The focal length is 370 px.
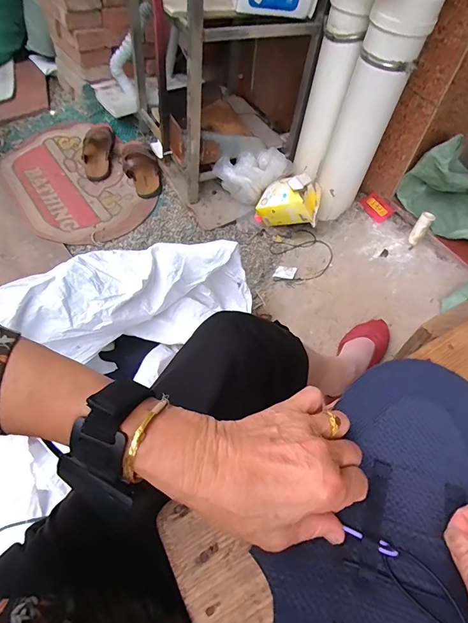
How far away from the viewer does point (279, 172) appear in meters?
1.003

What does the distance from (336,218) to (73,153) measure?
86.0 centimetres

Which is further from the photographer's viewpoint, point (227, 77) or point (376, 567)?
point (227, 77)

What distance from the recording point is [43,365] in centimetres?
24.4

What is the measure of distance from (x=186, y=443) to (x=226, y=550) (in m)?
0.109

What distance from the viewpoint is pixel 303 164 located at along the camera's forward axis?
102.8 cm

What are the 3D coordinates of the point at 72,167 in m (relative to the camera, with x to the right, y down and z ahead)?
(-0.503, -0.450, 1.155)

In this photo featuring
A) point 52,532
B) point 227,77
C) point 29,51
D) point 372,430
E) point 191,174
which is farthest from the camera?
point 29,51

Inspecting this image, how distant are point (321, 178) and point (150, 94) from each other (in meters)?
0.646

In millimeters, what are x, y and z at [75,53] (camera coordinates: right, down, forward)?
(-513, -837, 1200)

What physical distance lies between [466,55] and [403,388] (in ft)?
2.386

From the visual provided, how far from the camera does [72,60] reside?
1232 mm

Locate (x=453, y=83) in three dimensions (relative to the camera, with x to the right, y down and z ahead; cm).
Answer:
(44.1, -46.0, 74.7)

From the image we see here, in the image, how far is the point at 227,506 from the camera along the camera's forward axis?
0.222 metres

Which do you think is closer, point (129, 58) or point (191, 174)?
point (191, 174)

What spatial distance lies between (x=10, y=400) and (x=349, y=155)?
2.873 feet

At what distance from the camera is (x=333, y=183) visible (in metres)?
0.937

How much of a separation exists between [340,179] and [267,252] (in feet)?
0.839

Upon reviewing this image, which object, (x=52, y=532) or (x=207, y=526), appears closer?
(x=207, y=526)

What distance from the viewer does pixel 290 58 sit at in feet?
3.468

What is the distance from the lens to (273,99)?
1235mm

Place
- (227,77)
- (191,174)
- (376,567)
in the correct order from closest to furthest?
1. (376,567)
2. (191,174)
3. (227,77)

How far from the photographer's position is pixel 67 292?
1.957 ft
